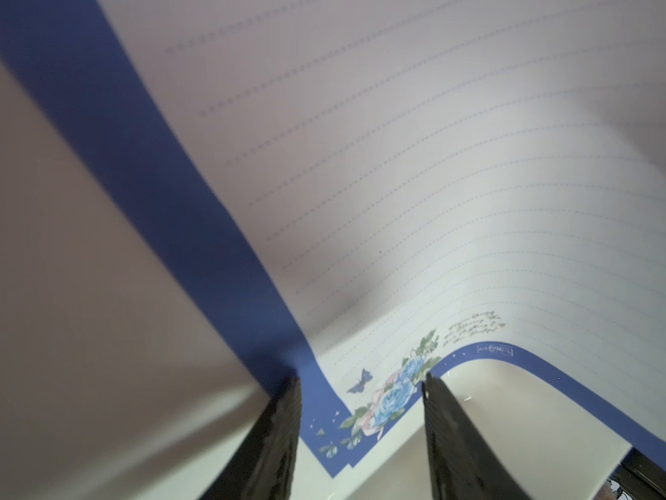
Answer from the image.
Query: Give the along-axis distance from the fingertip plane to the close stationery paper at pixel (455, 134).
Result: 1.9 cm
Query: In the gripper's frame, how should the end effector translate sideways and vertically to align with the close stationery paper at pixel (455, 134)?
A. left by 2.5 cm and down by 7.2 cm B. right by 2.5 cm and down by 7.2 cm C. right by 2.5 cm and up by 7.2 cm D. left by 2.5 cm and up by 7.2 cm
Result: C
